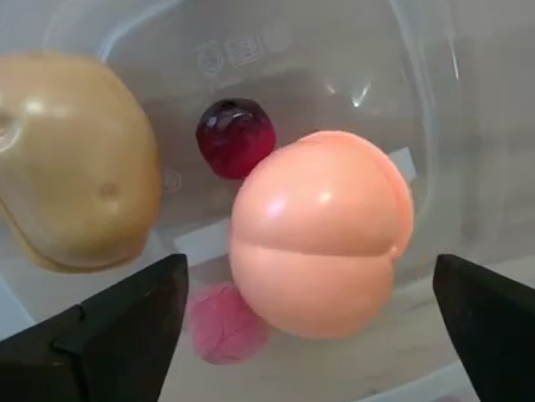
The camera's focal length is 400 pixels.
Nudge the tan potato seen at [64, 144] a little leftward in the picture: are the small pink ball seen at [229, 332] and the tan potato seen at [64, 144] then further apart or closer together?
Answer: further apart
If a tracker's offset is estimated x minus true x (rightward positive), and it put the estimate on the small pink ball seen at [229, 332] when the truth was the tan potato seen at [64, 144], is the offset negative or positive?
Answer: positive
